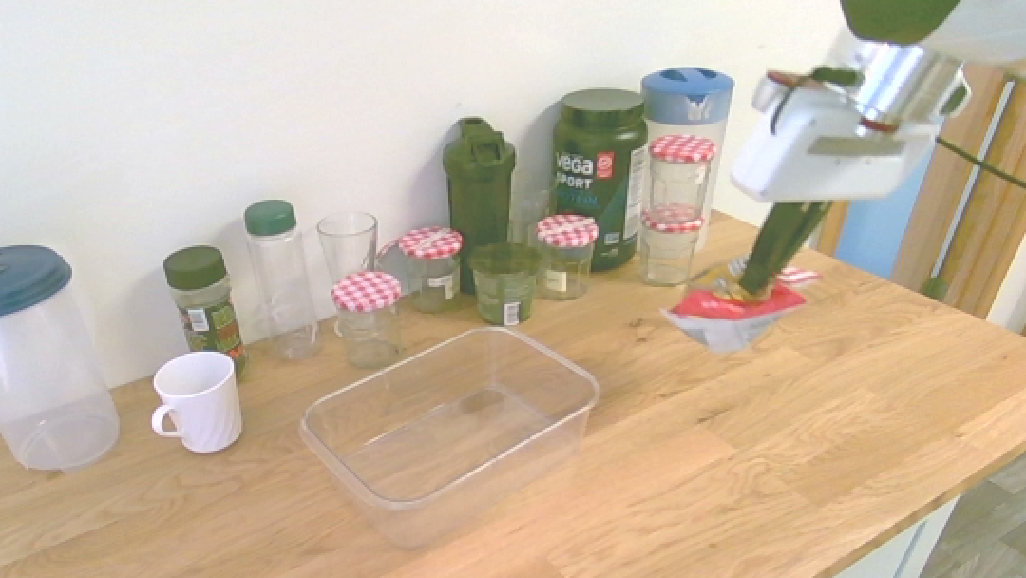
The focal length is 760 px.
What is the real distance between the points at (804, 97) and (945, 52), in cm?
9.0
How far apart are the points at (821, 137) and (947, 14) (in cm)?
14.8
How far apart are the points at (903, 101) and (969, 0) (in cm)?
14.3
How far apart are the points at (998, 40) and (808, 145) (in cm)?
13.4
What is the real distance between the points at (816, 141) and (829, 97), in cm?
3.2
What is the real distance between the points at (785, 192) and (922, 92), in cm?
10.5
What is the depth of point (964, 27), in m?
0.422
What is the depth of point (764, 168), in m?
0.550
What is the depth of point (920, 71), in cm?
52.4
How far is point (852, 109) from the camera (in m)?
0.550
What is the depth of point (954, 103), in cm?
58.4
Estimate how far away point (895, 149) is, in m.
0.616
